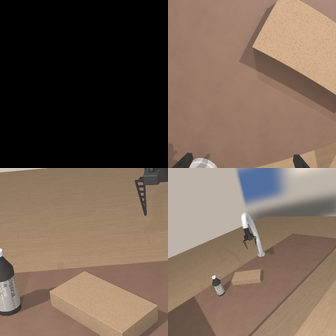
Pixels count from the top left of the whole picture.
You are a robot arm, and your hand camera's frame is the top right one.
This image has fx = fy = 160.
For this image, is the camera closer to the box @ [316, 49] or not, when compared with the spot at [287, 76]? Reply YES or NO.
YES
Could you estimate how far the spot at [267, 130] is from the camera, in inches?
14.4
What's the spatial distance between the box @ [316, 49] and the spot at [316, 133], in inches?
8.3
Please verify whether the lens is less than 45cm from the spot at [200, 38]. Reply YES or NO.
YES
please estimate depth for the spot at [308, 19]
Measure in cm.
27.7
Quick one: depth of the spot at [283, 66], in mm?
342
